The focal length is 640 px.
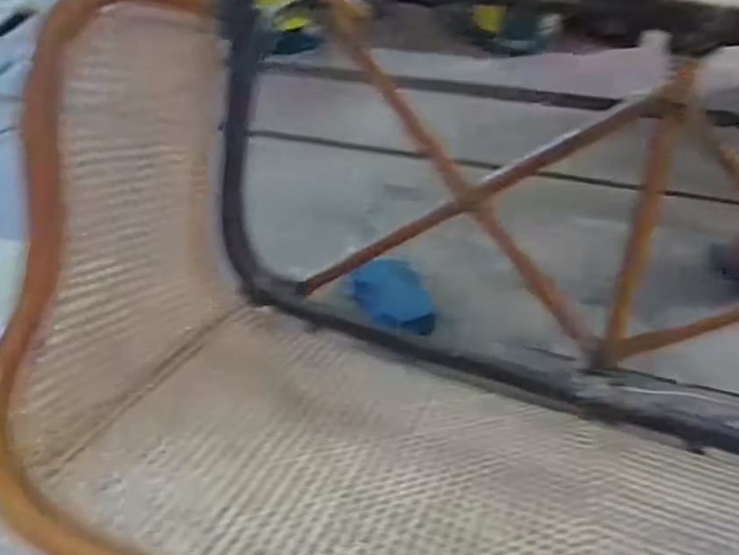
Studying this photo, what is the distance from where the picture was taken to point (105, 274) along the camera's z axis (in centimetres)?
72.8

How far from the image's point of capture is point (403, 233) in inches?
41.23

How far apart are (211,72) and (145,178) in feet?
0.508

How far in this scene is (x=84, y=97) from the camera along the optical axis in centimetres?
69.3

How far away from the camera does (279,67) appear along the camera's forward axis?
118.3cm

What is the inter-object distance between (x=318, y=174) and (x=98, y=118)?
1.759 feet

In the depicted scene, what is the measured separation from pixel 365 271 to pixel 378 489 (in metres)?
0.627

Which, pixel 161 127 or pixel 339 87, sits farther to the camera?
pixel 339 87

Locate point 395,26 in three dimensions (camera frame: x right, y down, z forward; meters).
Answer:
(0.082, -0.782, 2.022)

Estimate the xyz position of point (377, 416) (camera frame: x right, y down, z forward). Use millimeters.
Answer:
(10, 159, 729)

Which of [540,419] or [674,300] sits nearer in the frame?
[540,419]

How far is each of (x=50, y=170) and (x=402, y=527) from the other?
48.2 centimetres

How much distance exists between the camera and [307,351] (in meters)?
0.816

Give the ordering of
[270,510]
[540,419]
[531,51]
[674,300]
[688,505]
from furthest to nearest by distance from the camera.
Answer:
[531,51] → [674,300] → [540,419] → [688,505] → [270,510]

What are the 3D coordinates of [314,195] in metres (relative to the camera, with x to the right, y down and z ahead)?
(-0.103, -0.154, 1.221)

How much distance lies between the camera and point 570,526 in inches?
23.93

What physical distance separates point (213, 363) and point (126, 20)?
1.277 ft

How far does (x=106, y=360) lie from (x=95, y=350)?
0.055ft

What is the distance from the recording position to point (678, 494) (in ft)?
2.176

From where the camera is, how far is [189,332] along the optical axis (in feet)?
2.579

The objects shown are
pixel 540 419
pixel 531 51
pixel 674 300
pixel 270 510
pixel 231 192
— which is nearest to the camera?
pixel 270 510

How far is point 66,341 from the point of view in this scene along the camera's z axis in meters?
0.695

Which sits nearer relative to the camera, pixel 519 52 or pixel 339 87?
pixel 339 87
